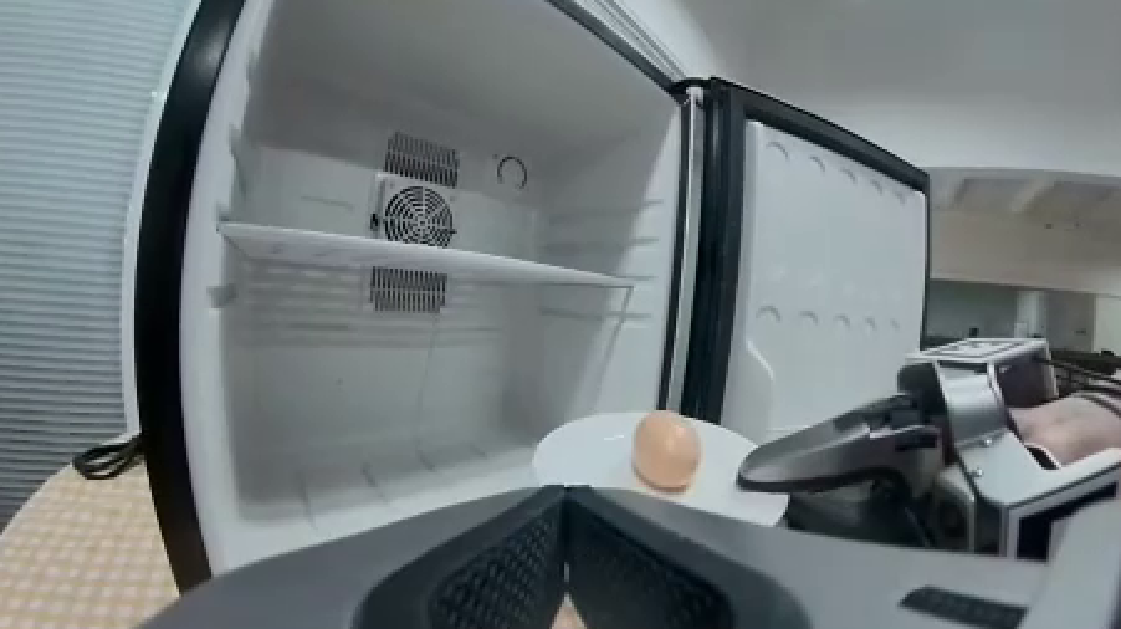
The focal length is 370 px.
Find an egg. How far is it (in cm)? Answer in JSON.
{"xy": [667, 451], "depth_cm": 22.0}
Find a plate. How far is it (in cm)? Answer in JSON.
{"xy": [600, 456], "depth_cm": 25.4}
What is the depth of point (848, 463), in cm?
15.2
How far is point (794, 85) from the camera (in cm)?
248.3
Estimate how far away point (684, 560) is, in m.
0.066
